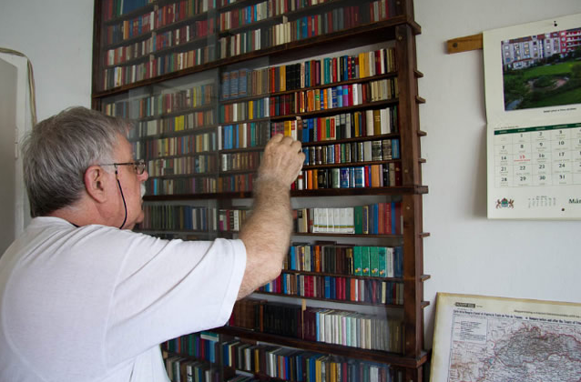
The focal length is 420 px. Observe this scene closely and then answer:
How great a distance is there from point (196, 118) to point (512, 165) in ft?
5.85

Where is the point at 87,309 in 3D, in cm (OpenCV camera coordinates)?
(-44, 26, 90)

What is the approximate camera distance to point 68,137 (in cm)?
113

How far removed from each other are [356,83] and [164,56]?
143cm

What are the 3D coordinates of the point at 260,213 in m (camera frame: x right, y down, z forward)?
(-0.08, 0.06, 1.09)

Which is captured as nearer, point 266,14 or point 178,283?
point 178,283

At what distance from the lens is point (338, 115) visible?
7.11 feet

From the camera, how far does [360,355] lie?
2.00 metres

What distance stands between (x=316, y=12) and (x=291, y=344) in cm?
177

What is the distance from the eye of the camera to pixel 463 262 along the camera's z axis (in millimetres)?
1992

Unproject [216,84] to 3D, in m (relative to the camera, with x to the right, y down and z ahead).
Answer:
(-0.45, -0.65, 2.53)

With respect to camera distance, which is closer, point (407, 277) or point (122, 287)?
point (122, 287)

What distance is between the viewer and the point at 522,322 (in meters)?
1.81

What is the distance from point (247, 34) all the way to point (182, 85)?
572 millimetres

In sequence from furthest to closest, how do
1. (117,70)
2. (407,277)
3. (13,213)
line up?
(117,70) > (13,213) > (407,277)

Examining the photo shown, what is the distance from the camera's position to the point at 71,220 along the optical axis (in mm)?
1165

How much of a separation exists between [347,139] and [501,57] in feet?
2.58

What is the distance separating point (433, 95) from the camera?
2077 millimetres

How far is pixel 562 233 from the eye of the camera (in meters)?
1.80

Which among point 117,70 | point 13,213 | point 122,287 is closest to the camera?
point 122,287

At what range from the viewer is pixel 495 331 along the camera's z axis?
1.85 metres

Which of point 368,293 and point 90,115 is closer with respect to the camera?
point 90,115

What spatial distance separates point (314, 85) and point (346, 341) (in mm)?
1335
